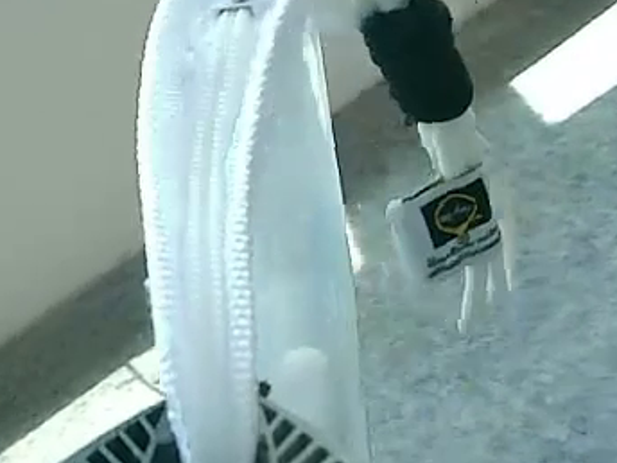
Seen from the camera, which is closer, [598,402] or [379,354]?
[598,402]

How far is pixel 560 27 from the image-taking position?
21.94 inches

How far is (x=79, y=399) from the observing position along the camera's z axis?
41.1 cm

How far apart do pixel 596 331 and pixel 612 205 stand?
0.255 ft

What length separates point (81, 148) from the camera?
49.2 centimetres

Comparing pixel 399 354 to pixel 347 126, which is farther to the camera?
pixel 347 126

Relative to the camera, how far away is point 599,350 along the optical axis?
32.7cm

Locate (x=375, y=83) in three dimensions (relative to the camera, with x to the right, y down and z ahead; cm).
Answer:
(4.5, -10.1, 57.7)

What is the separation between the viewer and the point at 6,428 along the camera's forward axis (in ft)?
1.349

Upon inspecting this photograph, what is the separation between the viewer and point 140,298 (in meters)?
0.467

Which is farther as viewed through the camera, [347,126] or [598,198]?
[347,126]

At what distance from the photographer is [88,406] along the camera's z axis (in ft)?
1.328

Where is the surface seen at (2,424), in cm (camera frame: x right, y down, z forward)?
(-16.3, 10.3, 41.5)

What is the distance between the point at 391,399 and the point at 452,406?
0.087 ft

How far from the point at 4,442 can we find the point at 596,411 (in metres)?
0.282

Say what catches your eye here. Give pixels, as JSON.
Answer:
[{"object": "pouch", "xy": [246, 201]}]

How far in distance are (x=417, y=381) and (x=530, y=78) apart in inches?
9.63

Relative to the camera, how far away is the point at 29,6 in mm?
445
